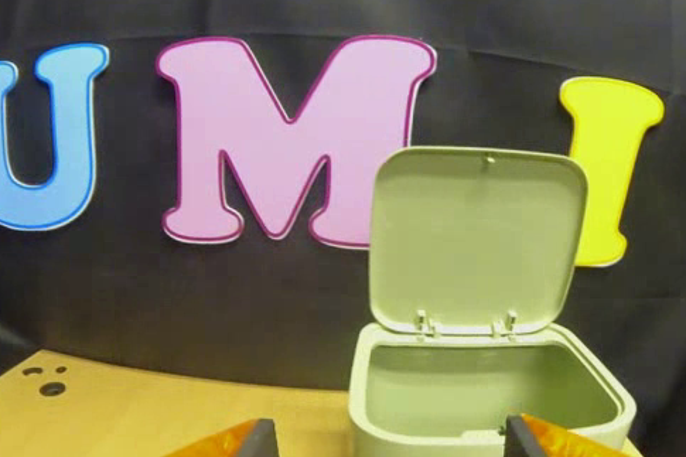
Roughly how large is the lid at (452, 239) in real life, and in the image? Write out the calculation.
Actual size ≈ 19.2 cm
Opposite edges: (371, 236), (578, 246)
Size in pixels = √((578 - 371)² + (246 - 236)²) = 207 px
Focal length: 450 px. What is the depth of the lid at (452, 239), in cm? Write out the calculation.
Distance = focal length · actual size / size in pixels = 450 · 19.2 / 207 = 41.7 cm
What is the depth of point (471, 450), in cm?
23.7
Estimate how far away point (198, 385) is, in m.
0.737
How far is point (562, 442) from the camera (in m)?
0.114
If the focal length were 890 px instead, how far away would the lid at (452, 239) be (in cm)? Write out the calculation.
Distance = focal length · actual size / size in pixels = 890 · 19.2 / 207 = 82.6 cm
